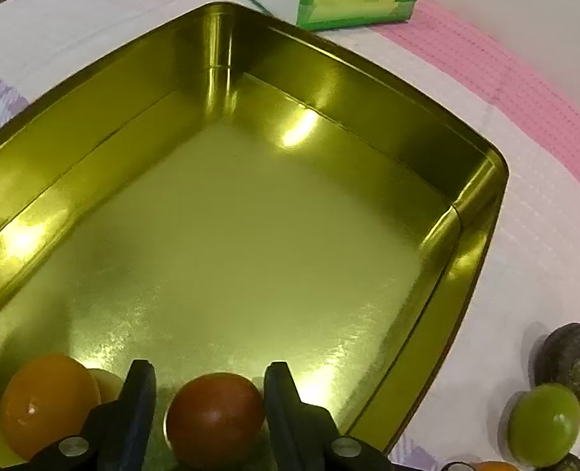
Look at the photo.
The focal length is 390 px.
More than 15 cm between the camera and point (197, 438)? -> nope
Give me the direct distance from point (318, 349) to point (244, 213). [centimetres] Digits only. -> 6.8
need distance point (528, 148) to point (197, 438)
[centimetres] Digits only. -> 29.2
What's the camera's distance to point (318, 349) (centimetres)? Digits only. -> 15.2
